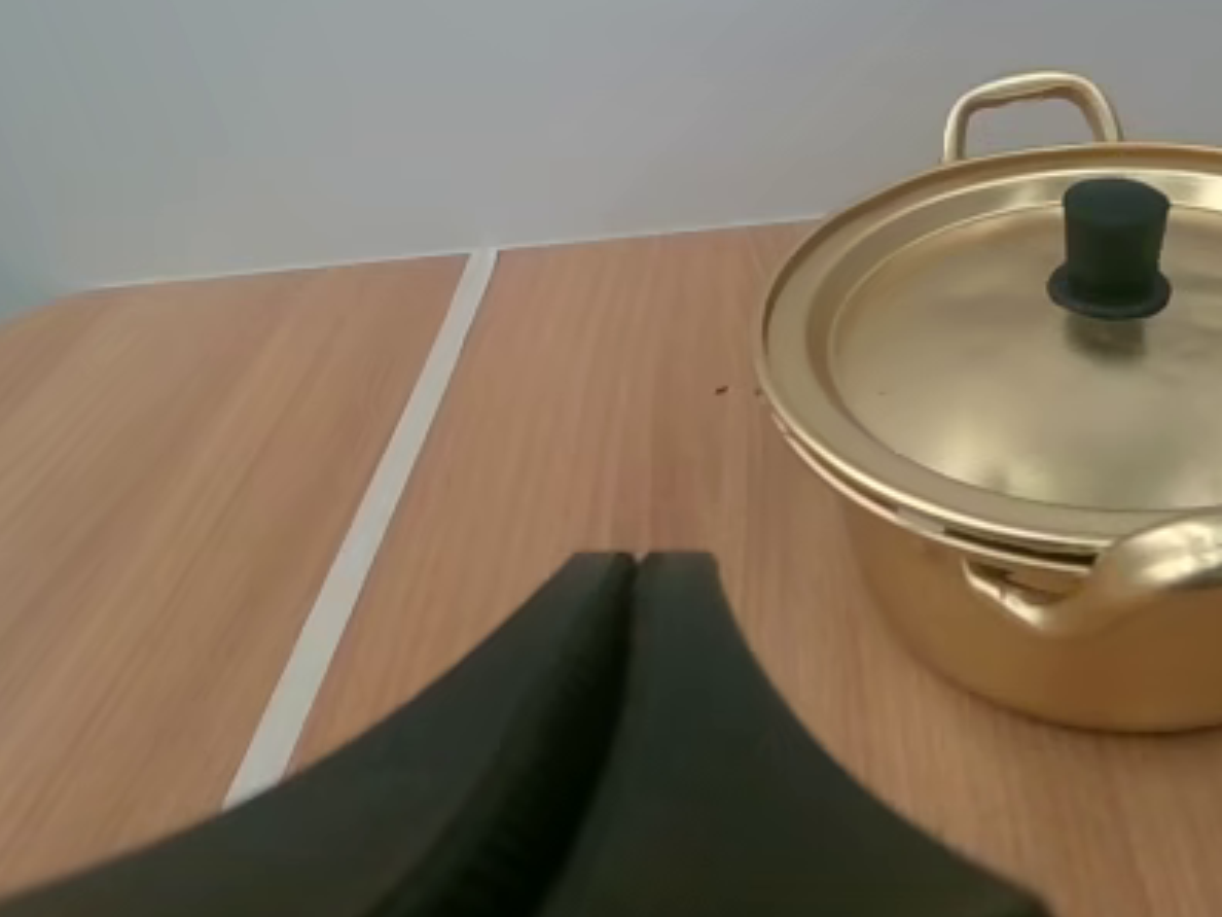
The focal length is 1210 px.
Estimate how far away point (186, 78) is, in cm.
47.3
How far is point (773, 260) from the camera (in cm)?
47.3
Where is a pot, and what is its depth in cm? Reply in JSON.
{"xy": [1140, 406], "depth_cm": 24.6}
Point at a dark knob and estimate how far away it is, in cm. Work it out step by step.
Location: (1106, 276)
Endpoints: (1109, 180), (1109, 319)
Apparent size = 319 − 180 = 139 px
True size ≈ 3.1 cm
Depth = focal length × true size / apparent size = 1210 × 3.1 / 139 = 27.0 cm
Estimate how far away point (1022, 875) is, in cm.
24.0
